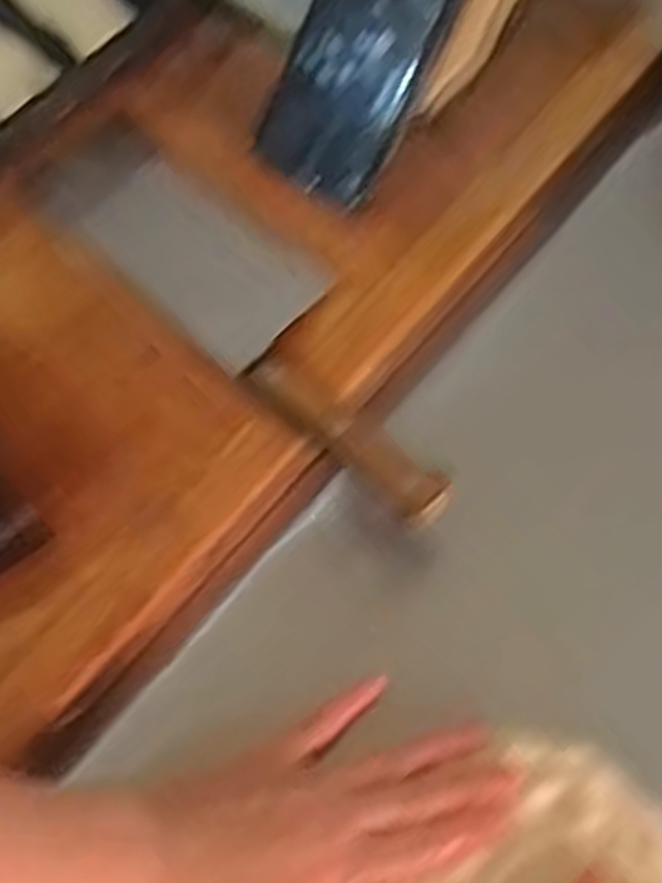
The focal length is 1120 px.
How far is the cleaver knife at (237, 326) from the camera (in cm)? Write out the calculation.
Edge pixels: (58, 159), (450, 485)
Physical span across the line of sight ≈ 25.8 cm
Apparent span = √((450 − 58)² + (485 − 159)²) = 510 px
Depth = focal length × physical span ÷ apparent span = 1120 × 25.8 ÷ 510 = 56.7 cm
